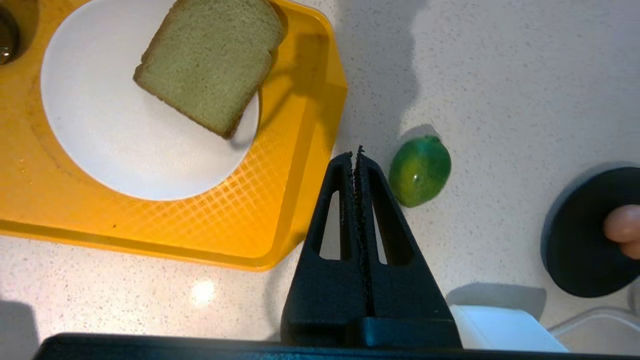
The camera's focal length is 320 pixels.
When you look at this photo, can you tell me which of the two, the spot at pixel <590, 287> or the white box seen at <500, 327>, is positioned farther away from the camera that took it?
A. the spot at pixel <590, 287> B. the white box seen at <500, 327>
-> A
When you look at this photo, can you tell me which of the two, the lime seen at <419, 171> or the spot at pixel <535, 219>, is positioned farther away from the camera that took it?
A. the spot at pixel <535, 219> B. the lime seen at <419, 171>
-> A
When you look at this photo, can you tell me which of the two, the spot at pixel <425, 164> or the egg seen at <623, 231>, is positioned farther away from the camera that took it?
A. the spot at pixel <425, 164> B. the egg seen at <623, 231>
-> B
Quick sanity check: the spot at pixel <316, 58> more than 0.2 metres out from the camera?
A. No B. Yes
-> B
